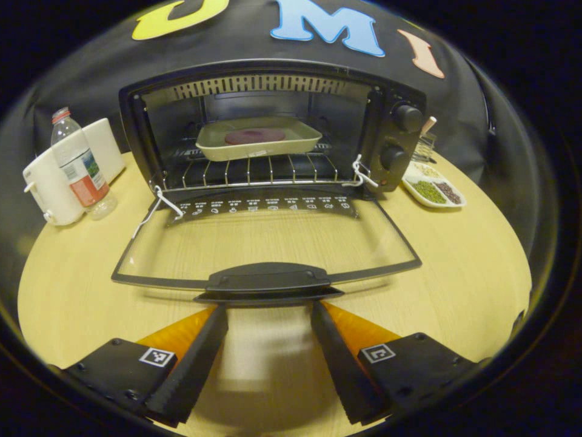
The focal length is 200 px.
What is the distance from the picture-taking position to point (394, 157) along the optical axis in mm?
212

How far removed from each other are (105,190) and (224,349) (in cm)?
32.5

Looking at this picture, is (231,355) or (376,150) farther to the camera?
(376,150)

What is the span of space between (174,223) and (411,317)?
31.7 cm

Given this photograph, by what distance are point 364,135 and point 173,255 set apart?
0.28 meters

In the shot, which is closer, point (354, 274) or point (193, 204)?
point (354, 274)

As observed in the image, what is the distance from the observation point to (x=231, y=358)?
11.6 centimetres

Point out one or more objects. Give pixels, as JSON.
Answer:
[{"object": "oven", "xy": [270, 131]}]

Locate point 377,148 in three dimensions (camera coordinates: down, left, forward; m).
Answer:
(-0.099, -0.112, 0.214)

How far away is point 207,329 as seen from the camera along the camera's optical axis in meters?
0.09

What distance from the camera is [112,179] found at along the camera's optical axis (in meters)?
0.28

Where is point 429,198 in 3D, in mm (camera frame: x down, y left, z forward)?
(-41, -255, 286)

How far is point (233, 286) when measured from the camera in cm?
12.2

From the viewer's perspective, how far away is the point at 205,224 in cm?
23.0

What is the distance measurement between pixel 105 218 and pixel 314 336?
37.1 cm

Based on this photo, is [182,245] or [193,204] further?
[193,204]

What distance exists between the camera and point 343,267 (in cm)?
19.2

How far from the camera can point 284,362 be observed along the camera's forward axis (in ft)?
0.39
